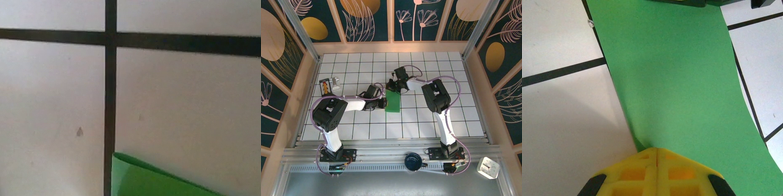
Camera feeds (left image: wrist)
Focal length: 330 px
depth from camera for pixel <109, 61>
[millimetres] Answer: 87 mm
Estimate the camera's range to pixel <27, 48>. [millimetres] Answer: 109 mm
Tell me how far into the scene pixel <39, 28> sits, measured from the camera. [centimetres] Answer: 10.3 cm
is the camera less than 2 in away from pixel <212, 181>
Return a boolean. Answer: False
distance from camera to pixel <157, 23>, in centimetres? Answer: 7.7 cm
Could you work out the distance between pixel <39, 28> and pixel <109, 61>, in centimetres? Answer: 3.1 cm
